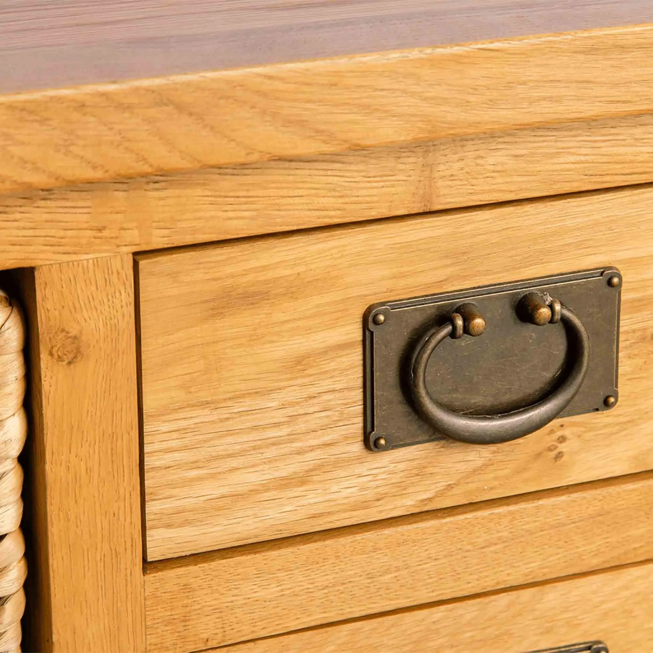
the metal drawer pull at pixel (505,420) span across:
6.1 cm.
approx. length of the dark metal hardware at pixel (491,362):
8.6 cm.
